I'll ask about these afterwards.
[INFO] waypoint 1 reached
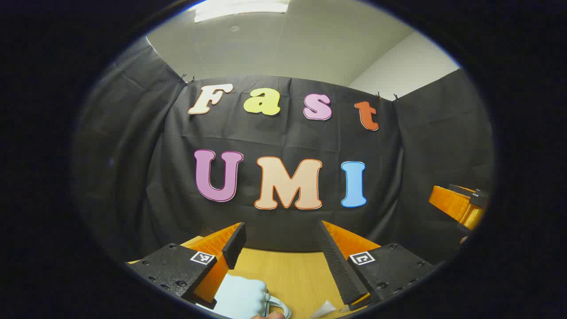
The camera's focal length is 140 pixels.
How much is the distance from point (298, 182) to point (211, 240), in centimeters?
61.4 cm.

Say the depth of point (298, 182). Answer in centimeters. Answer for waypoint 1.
68.7 cm.

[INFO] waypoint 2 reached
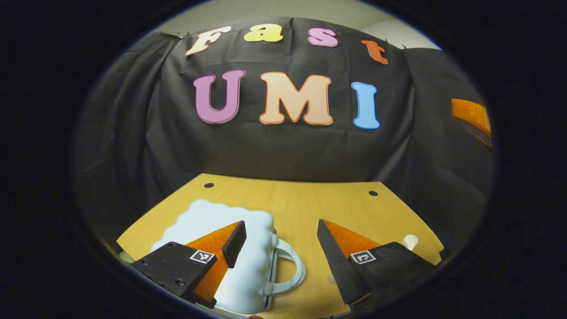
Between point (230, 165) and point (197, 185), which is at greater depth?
Point (230, 165).

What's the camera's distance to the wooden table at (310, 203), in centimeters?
54.0 cm.

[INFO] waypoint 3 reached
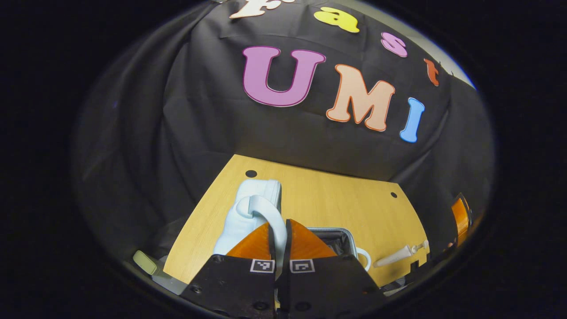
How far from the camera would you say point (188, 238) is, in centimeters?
30.1 cm.

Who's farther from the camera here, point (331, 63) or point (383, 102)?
Point (383, 102).

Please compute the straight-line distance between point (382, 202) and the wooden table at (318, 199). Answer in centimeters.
37.2 cm.

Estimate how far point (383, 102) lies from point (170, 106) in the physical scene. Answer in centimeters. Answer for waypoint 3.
102.0 cm.

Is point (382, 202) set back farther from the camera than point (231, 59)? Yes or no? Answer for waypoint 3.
Yes.

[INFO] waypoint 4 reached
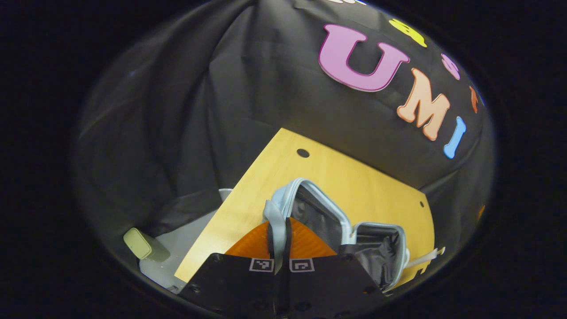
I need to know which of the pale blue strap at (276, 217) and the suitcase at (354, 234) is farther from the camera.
The suitcase.

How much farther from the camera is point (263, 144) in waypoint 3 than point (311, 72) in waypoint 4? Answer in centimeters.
26.2 cm.

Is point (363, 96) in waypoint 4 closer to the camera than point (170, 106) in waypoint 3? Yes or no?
Yes.

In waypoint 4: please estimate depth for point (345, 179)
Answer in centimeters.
50.7 cm.

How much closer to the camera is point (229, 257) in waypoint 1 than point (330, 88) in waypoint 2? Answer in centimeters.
47.5 cm.

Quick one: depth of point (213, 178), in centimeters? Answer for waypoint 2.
72.0 cm.

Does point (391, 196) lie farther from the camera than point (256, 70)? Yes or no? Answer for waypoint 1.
No.

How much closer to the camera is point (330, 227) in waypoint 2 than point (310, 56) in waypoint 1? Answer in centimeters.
136.5 cm.

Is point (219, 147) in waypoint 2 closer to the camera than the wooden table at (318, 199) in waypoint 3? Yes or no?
No.

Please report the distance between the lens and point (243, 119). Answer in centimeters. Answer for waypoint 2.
62.0 cm.

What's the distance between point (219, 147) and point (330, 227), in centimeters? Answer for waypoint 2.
70.1 cm.

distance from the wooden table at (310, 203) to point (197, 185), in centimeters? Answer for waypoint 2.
55.9 cm.

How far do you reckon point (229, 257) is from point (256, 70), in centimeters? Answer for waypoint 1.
252.9 cm.

